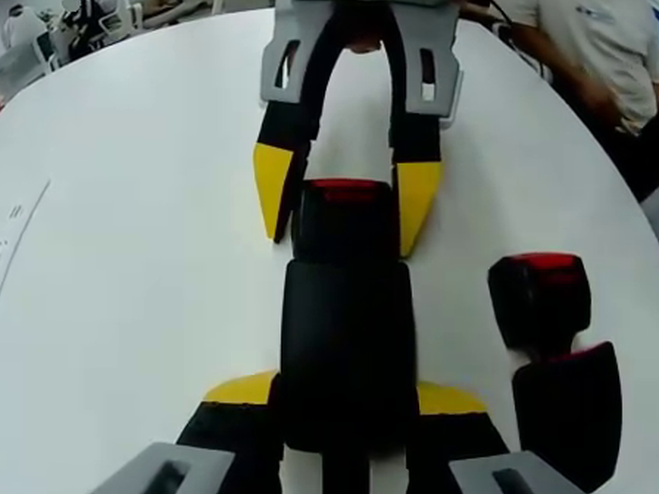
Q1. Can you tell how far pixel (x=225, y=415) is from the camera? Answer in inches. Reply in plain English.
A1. From the lens, pixel (x=225, y=415) is about 3.1 in away.

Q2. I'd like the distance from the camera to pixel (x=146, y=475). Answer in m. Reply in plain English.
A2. Relative to the camera, pixel (x=146, y=475) sits at a depth of 0.048 m.

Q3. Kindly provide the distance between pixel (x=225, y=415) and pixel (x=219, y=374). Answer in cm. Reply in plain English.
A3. The Euclidean distance from pixel (x=225, y=415) to pixel (x=219, y=374) measures 5.1 cm.

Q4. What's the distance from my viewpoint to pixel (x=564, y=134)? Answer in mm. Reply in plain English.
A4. From where the picture was taken, pixel (x=564, y=134) is about 244 mm away.

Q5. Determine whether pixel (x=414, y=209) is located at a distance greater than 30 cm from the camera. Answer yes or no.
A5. No.

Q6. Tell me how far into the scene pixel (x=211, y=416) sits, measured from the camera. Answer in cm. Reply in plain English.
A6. Pixel (x=211, y=416) has a depth from the camera of 7.7 cm.

